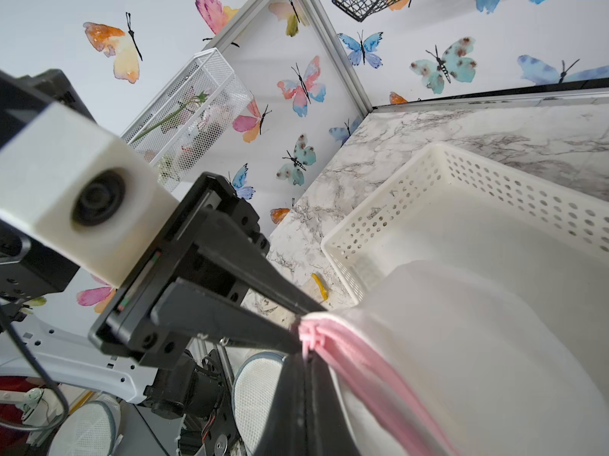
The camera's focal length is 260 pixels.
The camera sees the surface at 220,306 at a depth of 113 millimetres.
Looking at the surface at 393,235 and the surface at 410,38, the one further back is the surface at 410,38.
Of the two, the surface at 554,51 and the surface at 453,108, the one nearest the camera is the surface at 554,51.
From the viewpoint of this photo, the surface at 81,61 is 495 millimetres away.
